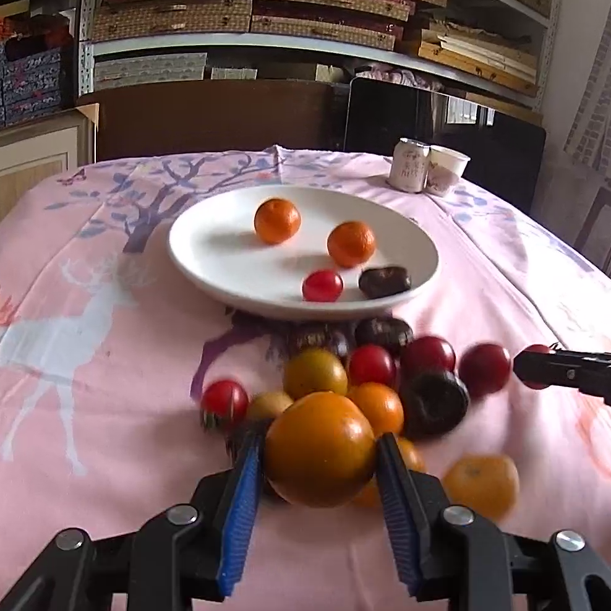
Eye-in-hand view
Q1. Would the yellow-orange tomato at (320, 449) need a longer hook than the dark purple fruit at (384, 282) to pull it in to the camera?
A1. no

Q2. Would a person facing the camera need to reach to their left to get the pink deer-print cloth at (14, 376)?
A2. no

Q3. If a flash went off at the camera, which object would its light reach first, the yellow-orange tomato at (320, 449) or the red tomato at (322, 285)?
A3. the yellow-orange tomato

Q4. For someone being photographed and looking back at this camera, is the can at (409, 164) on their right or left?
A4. left

